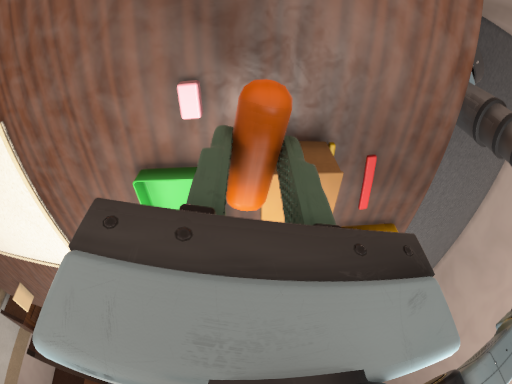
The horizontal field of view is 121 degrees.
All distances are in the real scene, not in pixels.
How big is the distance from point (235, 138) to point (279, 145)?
0.025 m

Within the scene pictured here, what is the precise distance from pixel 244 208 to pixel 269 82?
81mm

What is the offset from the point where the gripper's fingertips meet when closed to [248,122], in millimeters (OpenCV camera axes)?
(-3, -6, -29)

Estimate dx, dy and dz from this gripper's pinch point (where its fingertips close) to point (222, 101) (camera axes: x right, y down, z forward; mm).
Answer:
(-44, -90, 156)

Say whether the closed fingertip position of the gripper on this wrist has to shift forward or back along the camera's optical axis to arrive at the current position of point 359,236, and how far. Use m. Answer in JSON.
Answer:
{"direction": "back", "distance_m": 0.079}

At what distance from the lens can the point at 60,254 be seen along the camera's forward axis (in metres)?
0.543

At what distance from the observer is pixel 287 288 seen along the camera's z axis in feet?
0.172

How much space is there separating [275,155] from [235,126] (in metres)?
0.028

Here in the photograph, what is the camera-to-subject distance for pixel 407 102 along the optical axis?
301 mm

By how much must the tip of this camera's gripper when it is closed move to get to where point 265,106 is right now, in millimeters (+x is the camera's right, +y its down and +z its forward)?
(5, -12, -35)

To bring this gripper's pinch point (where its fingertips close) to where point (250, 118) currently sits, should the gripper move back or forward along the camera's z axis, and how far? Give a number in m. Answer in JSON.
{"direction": "back", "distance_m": 0.030}

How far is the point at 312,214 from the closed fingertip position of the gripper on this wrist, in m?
0.072

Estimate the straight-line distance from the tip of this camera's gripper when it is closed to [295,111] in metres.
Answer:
0.194

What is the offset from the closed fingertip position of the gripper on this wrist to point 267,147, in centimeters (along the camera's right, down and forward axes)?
(0.7, 0.6, -2.0)

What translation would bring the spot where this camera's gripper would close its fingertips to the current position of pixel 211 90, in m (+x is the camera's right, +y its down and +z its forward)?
(-0.058, -0.103, 0.146)

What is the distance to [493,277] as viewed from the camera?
1.325m

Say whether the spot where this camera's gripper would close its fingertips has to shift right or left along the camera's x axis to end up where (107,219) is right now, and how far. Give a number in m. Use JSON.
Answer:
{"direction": "left", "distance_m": 0.039}

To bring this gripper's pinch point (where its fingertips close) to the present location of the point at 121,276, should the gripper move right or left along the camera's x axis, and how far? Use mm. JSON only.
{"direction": "left", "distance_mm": 29}

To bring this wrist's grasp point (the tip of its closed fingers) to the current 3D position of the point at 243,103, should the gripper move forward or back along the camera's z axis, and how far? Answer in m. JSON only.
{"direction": "back", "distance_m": 0.031}

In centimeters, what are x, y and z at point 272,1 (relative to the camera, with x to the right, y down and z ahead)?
(1.9, -22.1, 22.2)
